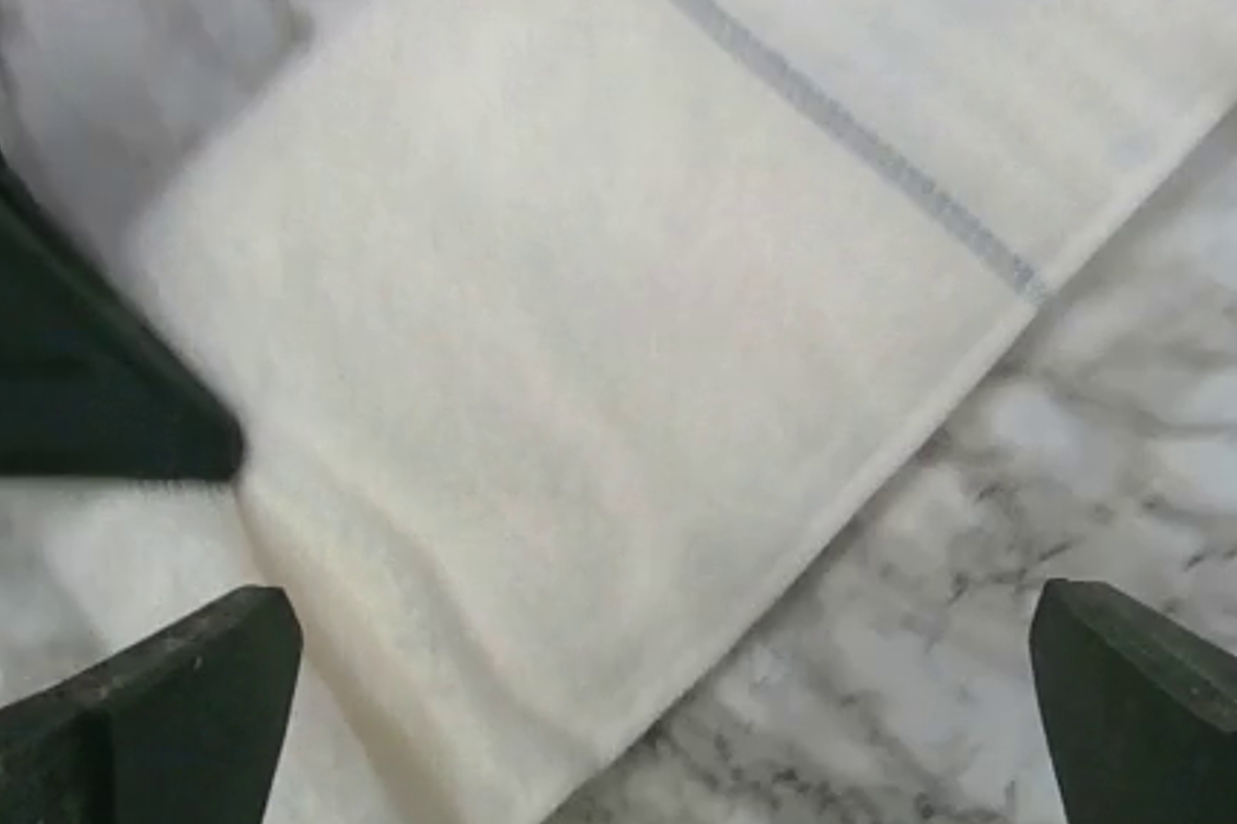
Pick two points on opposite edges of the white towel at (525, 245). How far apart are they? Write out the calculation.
Physical span: about 15.5 cm
Endpoints: (319, 50), (832, 535)
Span in pixels = sqrt((832 - 319)^2 + (535 - 50)^2) = 706 px
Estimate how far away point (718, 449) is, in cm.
24.1
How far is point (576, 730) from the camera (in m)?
0.244
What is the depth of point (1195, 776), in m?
0.101
